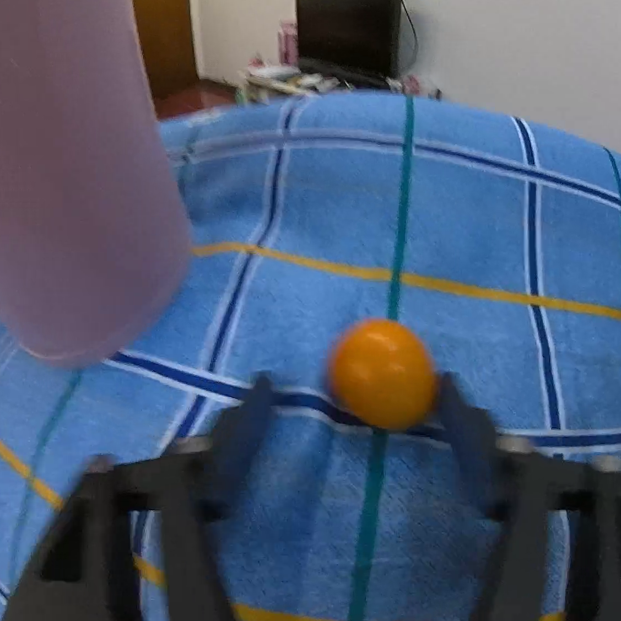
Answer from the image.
A horizontal line sweeps down the photo from the top edge. Which of the tall pink cup or the small orange fruit at (x=382, y=373) does it touch first?
A. the tall pink cup
B. the small orange fruit
A

If this photo were flipped top to bottom, would the tall pink cup appear to the left or right of the small orange fruit at (x=382, y=373)?
A. right
B. left
B

If this image had been mistakenly mirrored left-to-right, on which side of the tall pink cup would the small orange fruit at (x=382, y=373) appear, right or left?
A. right
B. left
B

The blue checked towel at (x=523, y=247) should sit in the middle of the final image. Trimming is not allowed, only adding canvas: which side, left or right?
A. left
B. right
B

